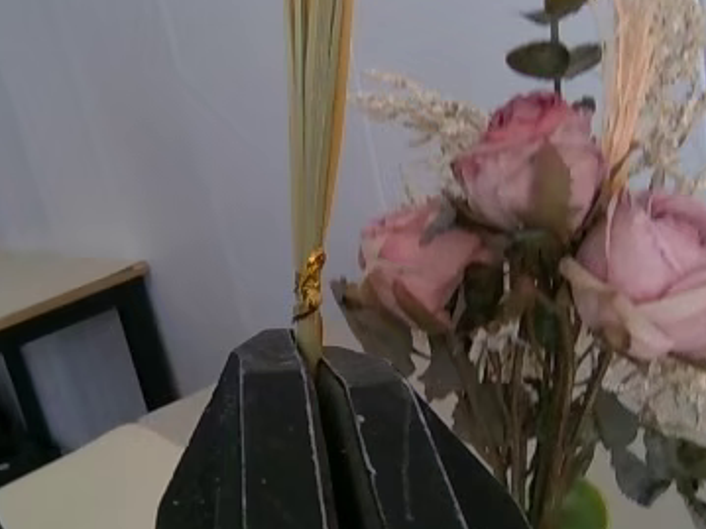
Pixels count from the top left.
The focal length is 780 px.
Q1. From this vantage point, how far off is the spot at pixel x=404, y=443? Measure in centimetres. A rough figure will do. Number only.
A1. 7

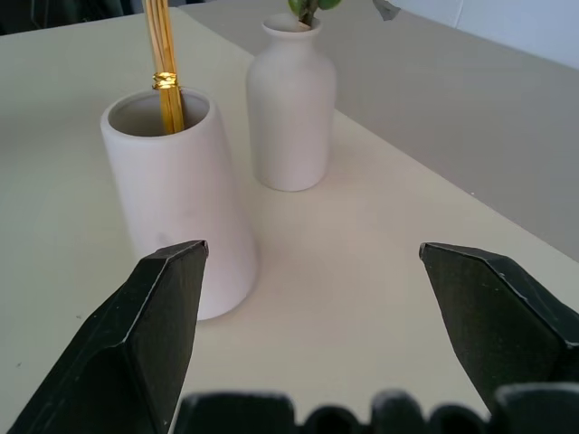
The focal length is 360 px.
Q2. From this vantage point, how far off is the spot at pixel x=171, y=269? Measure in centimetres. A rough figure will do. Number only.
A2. 8

